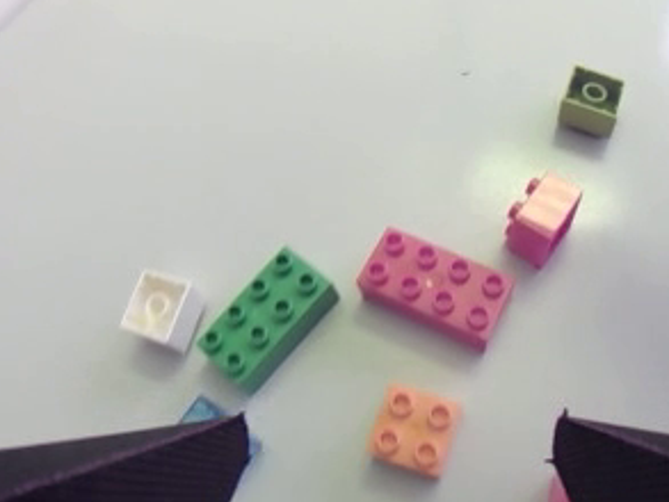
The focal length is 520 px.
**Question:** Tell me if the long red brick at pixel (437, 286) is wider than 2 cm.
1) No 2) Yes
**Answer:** 2

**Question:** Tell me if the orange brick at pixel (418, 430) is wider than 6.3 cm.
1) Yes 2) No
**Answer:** 2

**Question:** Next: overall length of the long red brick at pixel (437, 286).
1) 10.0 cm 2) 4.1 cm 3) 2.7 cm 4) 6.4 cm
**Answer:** 4

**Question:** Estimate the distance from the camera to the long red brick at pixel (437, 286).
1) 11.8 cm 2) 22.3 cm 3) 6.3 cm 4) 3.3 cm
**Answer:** 2

